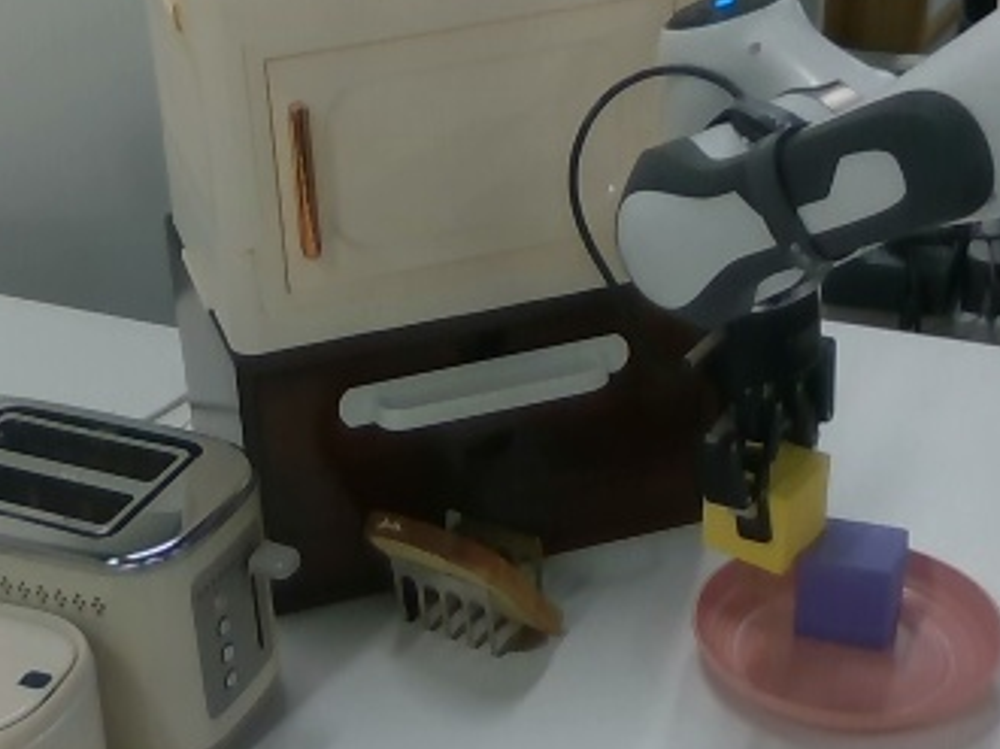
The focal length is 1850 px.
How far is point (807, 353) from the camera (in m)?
1.129
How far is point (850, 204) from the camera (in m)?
0.847
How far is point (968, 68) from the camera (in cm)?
79.0
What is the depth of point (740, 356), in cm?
112.9
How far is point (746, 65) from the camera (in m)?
1.014
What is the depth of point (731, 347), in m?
1.129
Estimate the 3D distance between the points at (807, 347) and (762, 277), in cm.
20.2
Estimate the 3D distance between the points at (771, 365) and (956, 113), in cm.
34.6
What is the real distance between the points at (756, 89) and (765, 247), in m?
0.153
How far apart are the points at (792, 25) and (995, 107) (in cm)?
24.8
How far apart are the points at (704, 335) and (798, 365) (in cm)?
6.0
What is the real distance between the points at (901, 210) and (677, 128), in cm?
25.3
